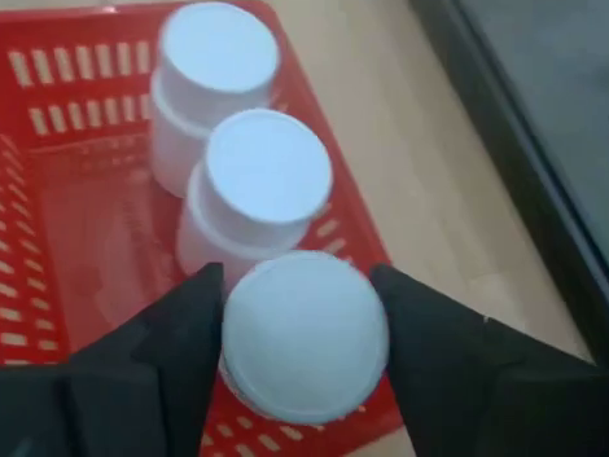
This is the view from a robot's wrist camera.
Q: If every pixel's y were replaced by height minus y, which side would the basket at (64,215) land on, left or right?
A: left
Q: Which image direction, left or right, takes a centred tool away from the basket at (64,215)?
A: right
